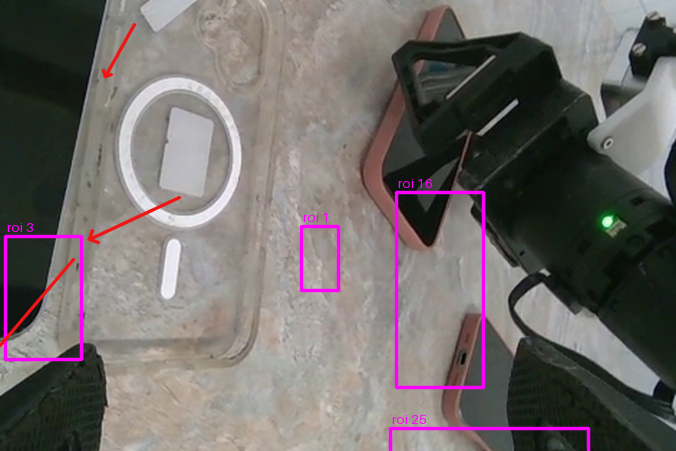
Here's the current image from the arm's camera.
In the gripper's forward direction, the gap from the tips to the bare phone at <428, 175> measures 21.4 centimetres.
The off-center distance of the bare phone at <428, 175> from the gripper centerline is 7.1 centimetres to the right.
